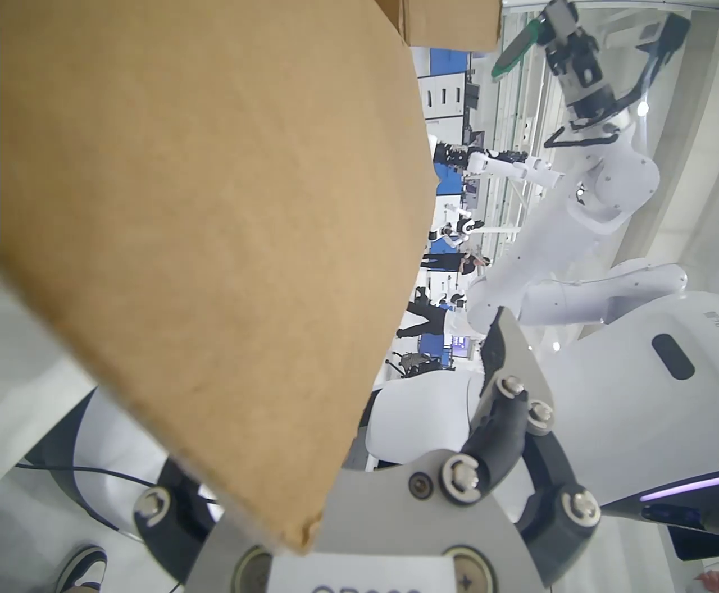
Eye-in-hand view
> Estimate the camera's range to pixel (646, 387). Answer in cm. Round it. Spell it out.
twenty-nine centimetres
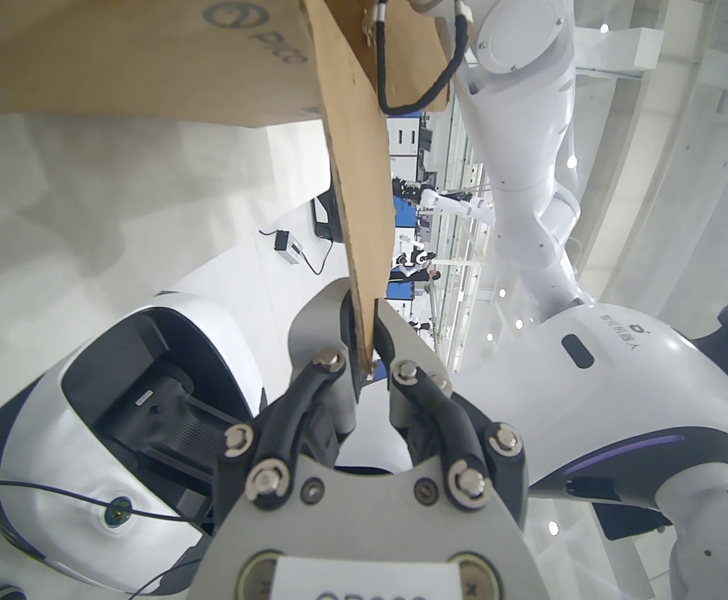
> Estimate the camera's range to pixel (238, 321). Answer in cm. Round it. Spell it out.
one hundred thirty-five centimetres
